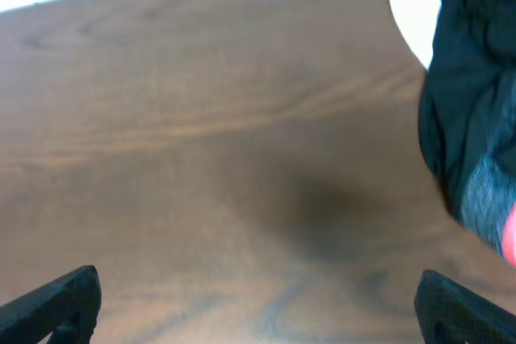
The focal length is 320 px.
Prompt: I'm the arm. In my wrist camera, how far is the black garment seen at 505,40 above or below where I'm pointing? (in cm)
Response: up 6.3 centimeters

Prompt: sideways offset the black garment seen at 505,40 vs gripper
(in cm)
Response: right 26.0 centimeters

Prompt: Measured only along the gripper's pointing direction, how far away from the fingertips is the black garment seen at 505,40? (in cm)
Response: 29.6 centimeters

